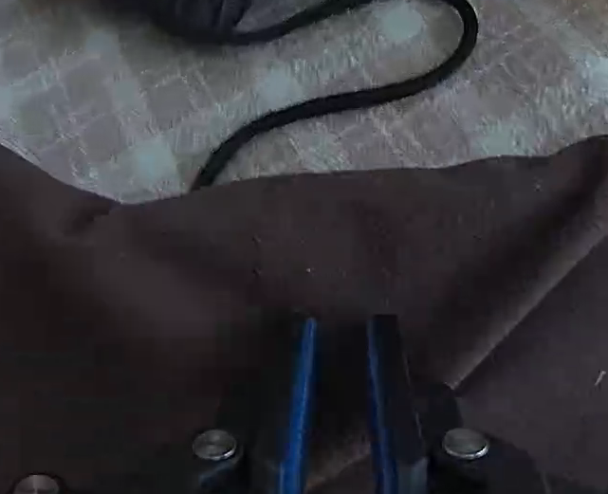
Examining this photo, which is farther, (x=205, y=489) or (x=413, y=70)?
(x=413, y=70)

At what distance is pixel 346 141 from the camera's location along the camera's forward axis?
157mm

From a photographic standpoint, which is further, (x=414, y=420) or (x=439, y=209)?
(x=439, y=209)

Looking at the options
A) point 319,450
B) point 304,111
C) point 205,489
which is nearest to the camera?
point 205,489

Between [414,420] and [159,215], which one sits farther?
[159,215]

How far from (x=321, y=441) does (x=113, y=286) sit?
5.7cm

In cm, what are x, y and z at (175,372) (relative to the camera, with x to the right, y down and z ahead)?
(-2.8, 2.7, 12.2)

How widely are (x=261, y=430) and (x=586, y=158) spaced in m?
0.102

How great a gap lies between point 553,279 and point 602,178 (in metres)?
0.029

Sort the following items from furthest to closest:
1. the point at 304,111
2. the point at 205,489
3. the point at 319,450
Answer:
the point at 304,111, the point at 319,450, the point at 205,489

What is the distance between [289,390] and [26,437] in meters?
0.069

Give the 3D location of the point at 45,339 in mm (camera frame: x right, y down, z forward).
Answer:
(-60, 23, 126)

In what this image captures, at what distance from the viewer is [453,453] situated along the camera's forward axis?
0.254 feet

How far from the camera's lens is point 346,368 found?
121 mm

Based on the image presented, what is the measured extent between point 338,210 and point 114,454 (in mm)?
75

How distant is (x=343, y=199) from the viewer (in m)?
0.133

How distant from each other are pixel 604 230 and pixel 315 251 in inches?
2.74

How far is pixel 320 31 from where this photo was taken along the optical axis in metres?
0.169

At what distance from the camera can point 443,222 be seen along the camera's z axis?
0.429 feet

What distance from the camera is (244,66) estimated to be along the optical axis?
6.57 inches

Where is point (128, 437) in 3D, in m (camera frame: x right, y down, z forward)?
(-0.038, 0.042, 0.118)

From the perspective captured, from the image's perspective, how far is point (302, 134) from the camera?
6.25 inches

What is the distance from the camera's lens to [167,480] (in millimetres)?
73
